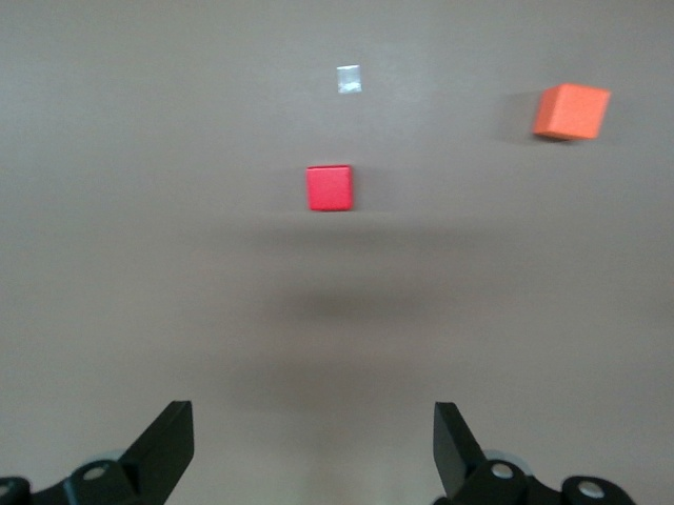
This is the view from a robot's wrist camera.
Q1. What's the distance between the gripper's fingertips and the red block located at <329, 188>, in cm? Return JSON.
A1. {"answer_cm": 33.2}

